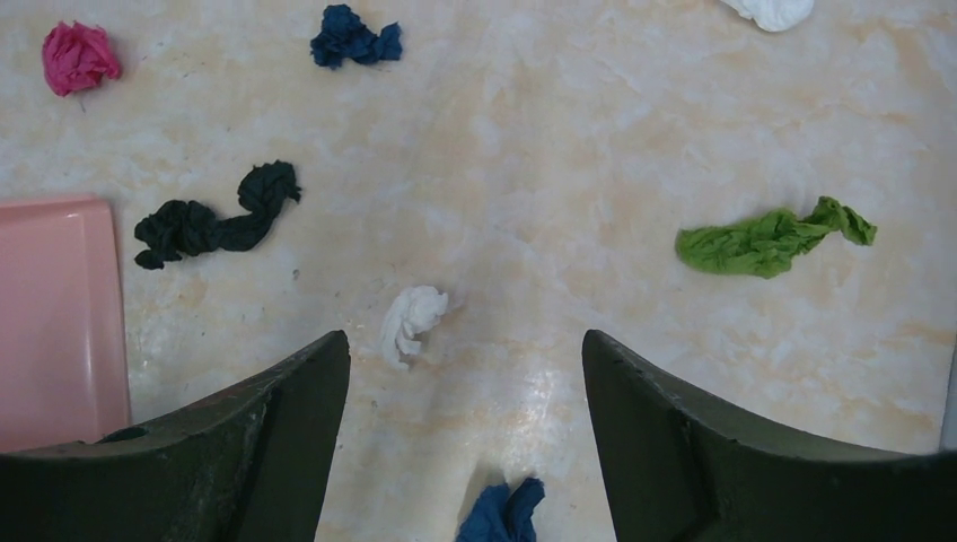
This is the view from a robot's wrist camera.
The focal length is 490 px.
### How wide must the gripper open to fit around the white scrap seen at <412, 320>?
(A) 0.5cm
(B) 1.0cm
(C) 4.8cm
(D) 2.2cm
(D)

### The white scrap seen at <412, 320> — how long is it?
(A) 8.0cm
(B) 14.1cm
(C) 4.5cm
(C)

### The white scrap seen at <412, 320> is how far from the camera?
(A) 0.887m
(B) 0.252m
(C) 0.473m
(B)

